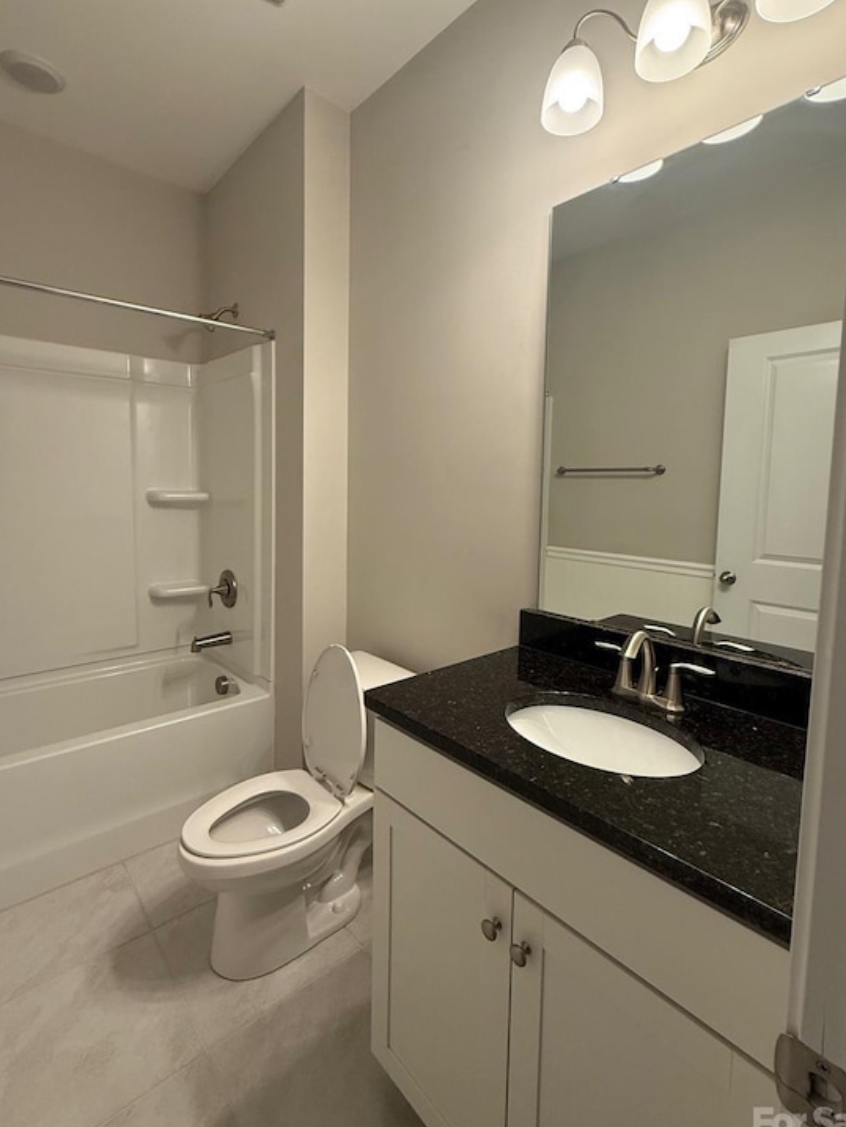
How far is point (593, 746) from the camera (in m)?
1.088
